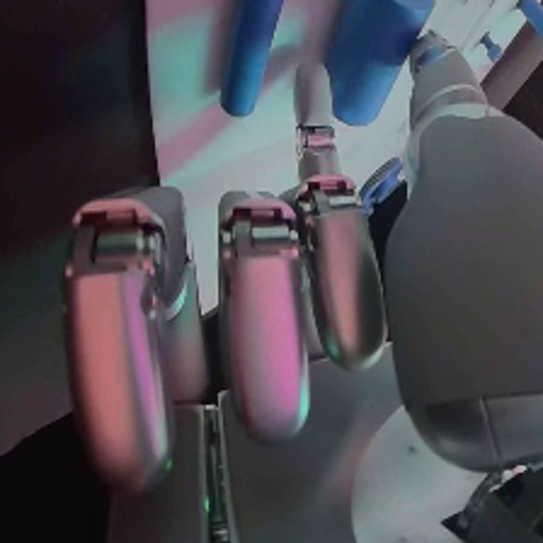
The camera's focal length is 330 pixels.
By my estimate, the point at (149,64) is 9.7cm from the camera.
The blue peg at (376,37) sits 10.3cm from the camera.
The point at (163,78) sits 10.4cm from the camera.
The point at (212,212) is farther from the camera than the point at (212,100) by 7.3cm.
